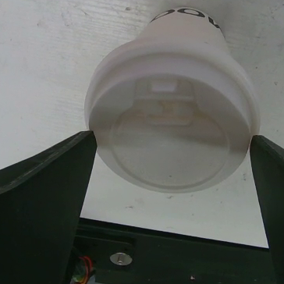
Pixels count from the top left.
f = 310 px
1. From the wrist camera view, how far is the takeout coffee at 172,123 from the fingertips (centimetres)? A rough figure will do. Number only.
1
